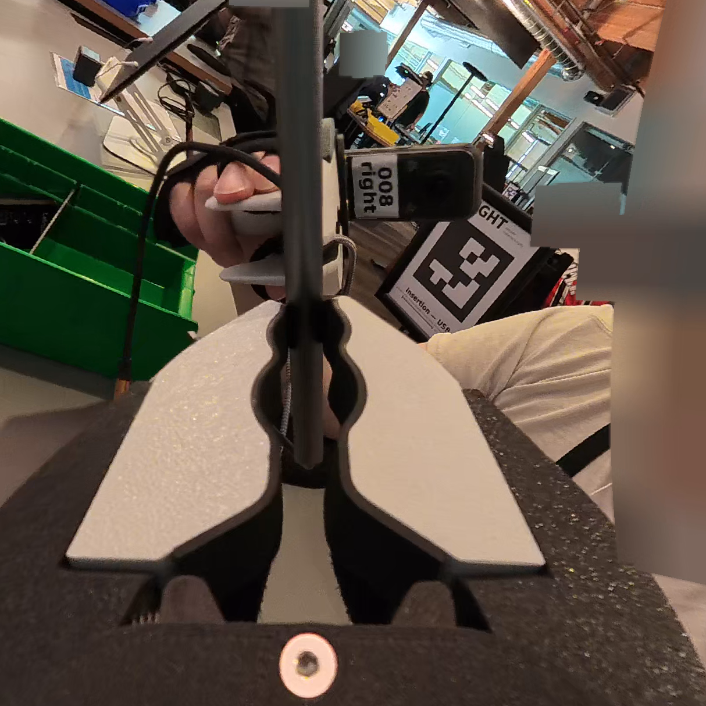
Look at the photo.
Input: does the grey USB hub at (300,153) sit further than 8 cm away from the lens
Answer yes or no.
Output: Yes
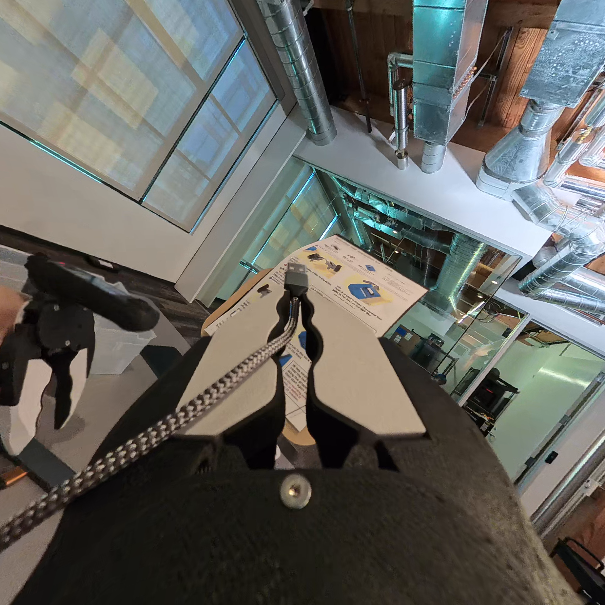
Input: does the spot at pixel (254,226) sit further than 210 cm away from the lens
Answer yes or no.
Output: Yes
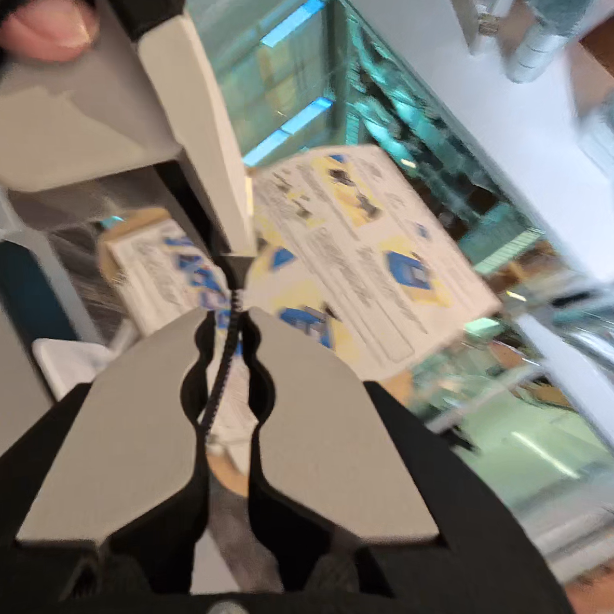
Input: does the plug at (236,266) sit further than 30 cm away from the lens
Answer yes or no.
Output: No
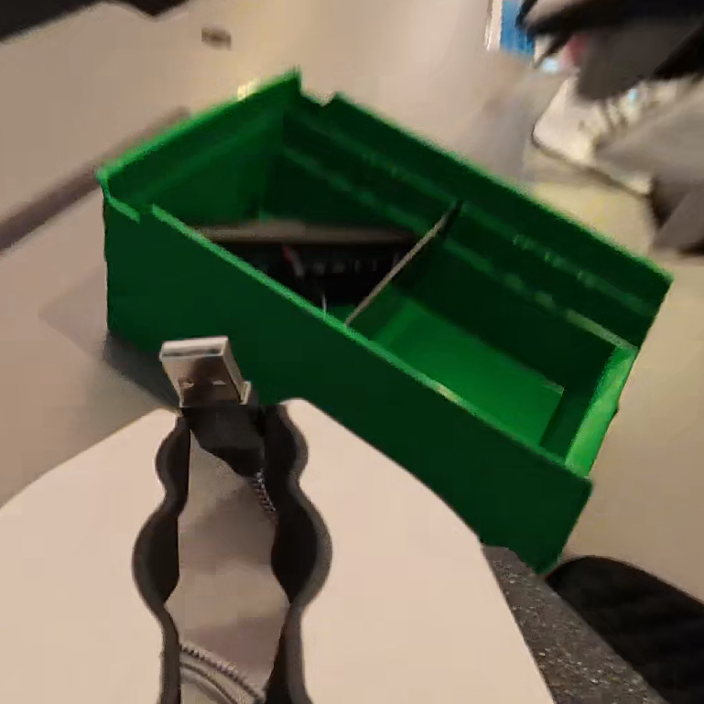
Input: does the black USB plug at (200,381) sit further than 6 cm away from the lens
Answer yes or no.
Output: Yes
